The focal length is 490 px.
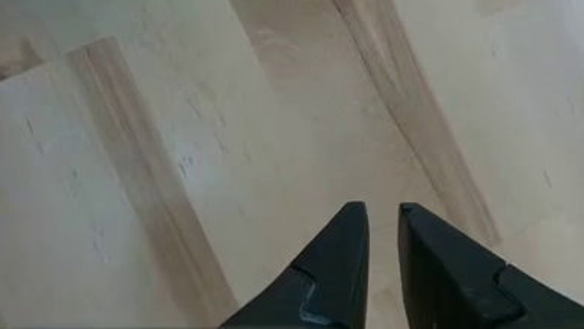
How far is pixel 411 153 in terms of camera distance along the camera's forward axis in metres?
0.187

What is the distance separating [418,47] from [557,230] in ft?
0.299

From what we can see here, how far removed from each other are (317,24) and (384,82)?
0.034m

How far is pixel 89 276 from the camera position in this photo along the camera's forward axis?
0.182 meters

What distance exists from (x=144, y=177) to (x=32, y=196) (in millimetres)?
38

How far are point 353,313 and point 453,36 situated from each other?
0.501ft

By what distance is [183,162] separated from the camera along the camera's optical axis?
0.607 feet

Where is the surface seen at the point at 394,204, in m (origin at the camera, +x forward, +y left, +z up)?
(0.186, -0.039, -0.015)

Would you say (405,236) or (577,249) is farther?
(577,249)

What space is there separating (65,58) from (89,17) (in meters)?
0.017

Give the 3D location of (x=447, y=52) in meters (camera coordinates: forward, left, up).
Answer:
(0.189, -0.062, 0.045)

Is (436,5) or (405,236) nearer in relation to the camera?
(405,236)

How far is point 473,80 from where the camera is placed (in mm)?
188

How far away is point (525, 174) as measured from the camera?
187mm

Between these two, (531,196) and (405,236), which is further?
(531,196)

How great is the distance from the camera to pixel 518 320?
0.194 feet

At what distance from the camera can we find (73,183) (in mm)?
184

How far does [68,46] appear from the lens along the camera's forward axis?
186 millimetres

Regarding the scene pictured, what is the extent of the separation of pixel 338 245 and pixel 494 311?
0.029m

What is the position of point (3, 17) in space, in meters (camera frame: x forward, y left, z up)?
(0.187, 0.103, 0.053)

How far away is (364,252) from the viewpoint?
83 millimetres
